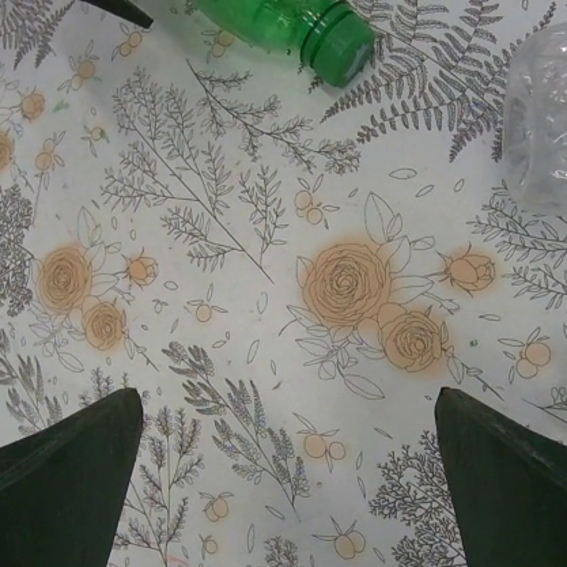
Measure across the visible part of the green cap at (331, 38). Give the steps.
True size ~ 2.9 cm
Opposite edges: (314, 23), (363, 66)
Size in the image = sqrt((363 - 314)**2 + (66 - 23)**2) = 65 px
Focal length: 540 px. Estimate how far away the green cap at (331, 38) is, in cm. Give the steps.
Depth = focal length * true size / size in the image = 540 * 2.9 / 65 = 24.1 cm
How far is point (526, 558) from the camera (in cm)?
9.1
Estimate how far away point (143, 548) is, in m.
0.28
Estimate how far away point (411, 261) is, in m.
0.24
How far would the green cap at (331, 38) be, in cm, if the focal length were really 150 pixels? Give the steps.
Depth = focal length * true size / size in the image = 150 * 2.9 / 65 = 6.7 cm
